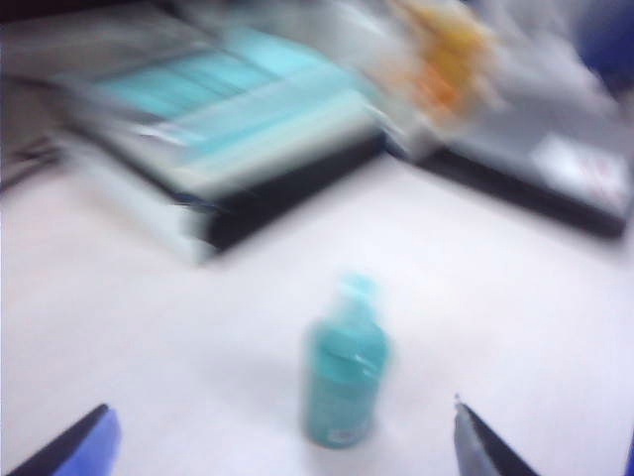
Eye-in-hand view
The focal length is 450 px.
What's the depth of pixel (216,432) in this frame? Approx. 27 cm
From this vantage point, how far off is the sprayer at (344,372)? Approx. 22 cm
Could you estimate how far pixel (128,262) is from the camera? Approx. 38 cm
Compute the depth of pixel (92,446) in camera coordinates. Approx. 9 cm
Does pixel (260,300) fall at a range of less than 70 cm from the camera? Yes
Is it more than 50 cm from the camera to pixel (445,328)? No
